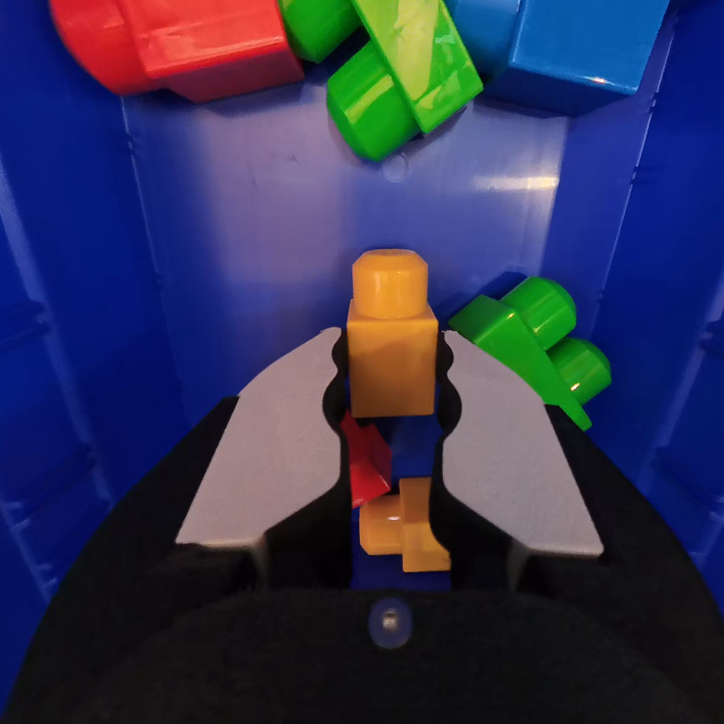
Prompt: Let me know the depth of point (212, 129).
Response: 13.5cm

Prompt: Is the separation between the green two-stud block at (533, 341) and the camera under 6cm? Yes or no?
Response: no

Prompt: If I'm looking through this camera, how far away is point (321, 423)?
Response: 8.7cm

Prompt: Tell me: the blue bin at (43, 253) or the small red block at (366, 462), which is nearer the camera?
Response: the blue bin

